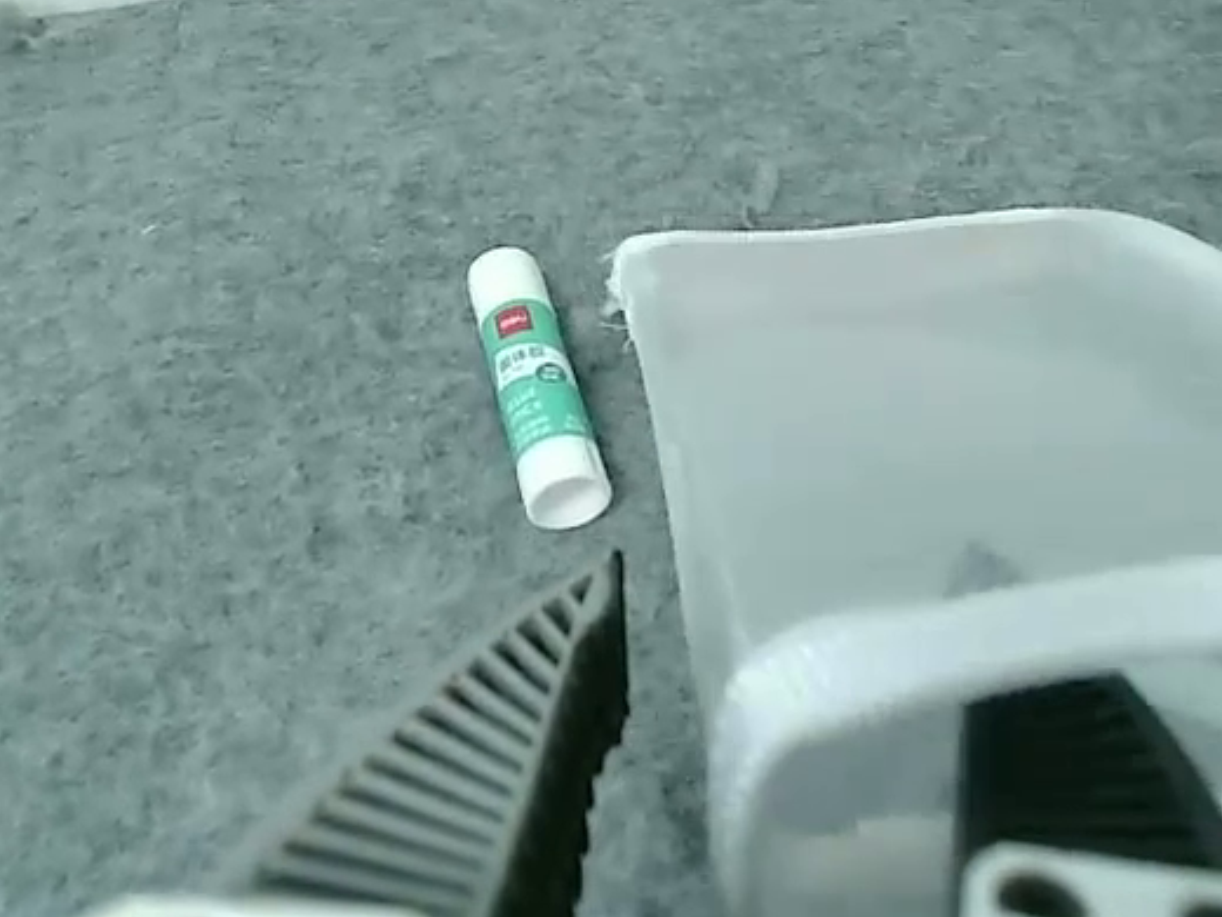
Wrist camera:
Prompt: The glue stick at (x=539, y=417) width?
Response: approx. 2.2 cm

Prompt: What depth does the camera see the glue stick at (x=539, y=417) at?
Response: approx. 28.1 cm

